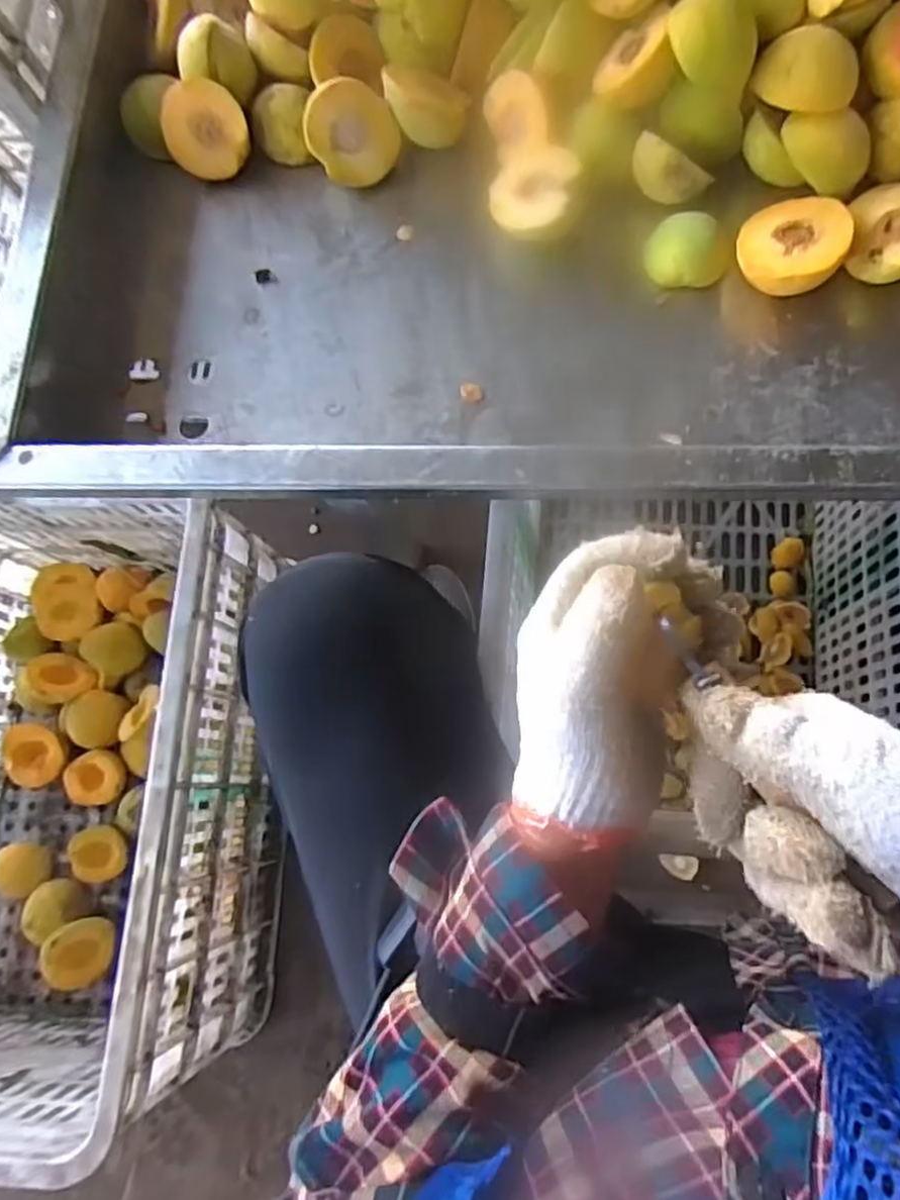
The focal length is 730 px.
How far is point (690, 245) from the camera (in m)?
0.469
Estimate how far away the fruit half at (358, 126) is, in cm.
50.6
